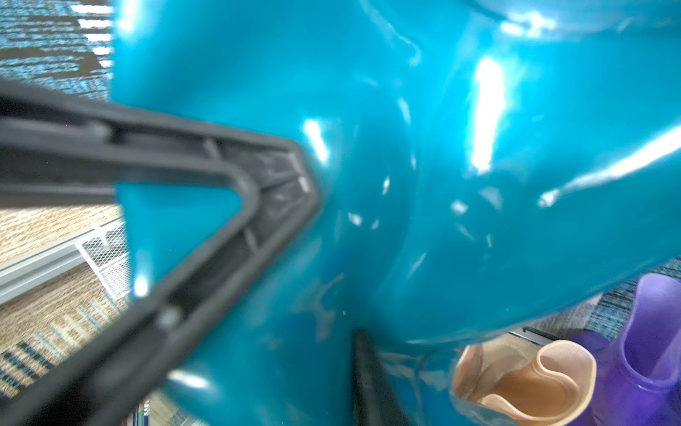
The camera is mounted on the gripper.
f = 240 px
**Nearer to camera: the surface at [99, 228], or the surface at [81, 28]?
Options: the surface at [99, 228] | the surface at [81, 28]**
the surface at [81, 28]

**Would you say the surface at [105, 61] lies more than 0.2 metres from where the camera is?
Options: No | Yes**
Yes

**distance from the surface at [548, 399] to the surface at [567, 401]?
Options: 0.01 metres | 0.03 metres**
0.03 metres

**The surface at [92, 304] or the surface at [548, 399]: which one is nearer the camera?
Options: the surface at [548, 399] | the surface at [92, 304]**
the surface at [548, 399]

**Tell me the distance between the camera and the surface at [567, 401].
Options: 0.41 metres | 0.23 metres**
0.23 metres

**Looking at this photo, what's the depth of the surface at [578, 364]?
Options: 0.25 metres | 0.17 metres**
0.25 metres

